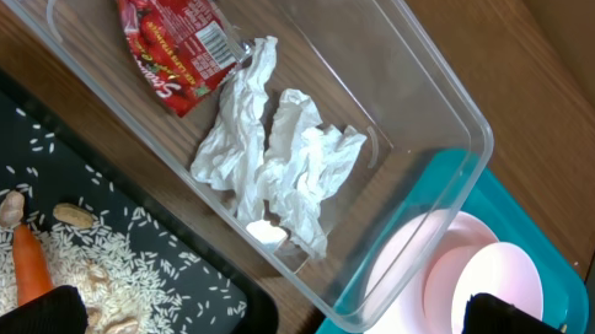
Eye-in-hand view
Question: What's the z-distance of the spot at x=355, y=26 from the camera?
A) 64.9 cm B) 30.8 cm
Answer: B) 30.8 cm

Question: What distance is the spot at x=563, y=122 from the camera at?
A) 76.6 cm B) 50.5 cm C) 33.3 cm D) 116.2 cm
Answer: B) 50.5 cm

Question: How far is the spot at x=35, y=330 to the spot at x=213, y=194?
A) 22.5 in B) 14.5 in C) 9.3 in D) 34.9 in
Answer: C) 9.3 in

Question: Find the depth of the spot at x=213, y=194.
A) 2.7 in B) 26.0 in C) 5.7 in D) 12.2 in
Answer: D) 12.2 in

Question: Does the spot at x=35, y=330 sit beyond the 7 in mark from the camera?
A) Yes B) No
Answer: B) No

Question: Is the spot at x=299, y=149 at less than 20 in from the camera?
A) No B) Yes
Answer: B) Yes

